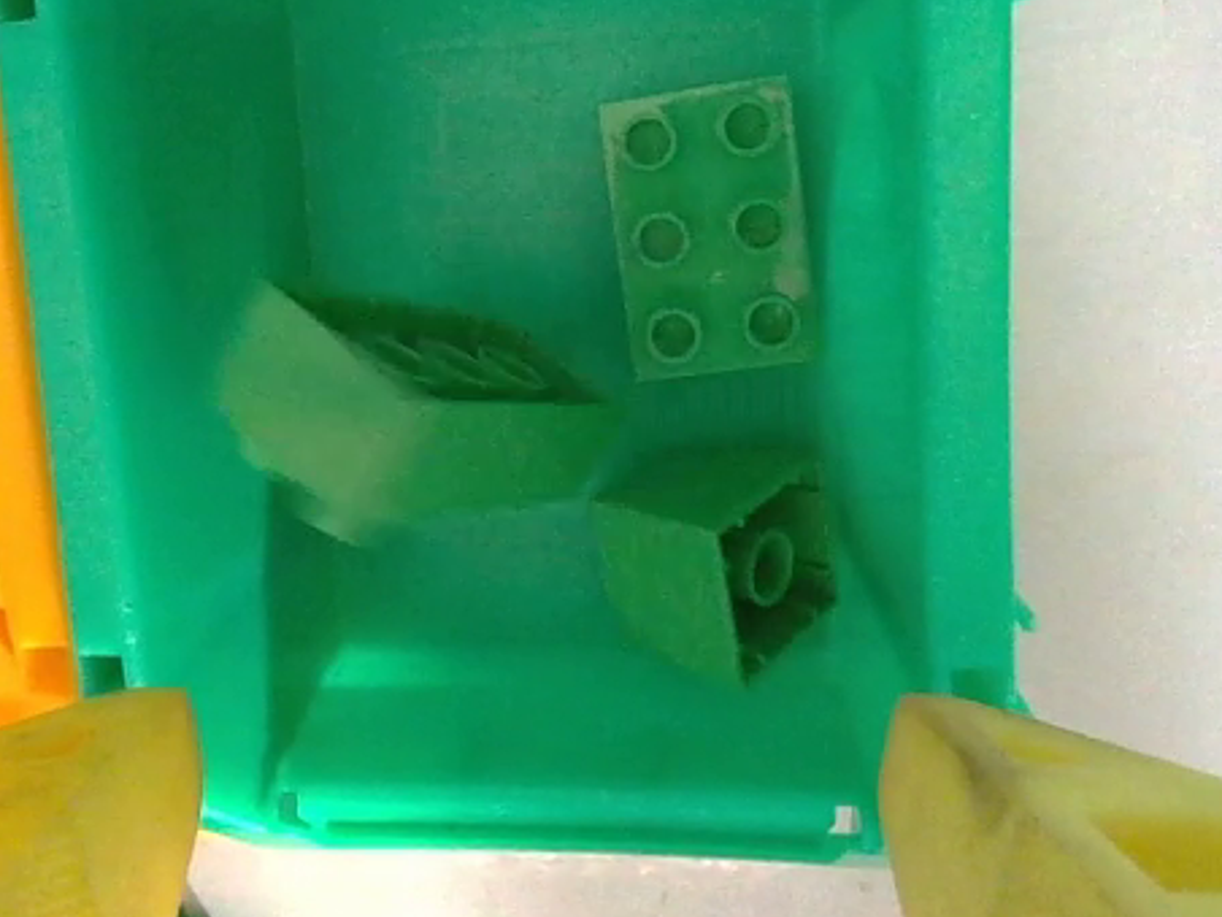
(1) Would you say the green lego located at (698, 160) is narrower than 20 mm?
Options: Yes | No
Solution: No
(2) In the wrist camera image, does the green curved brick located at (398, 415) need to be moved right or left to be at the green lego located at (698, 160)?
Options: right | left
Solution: right
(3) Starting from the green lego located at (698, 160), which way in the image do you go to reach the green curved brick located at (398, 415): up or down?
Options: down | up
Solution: down
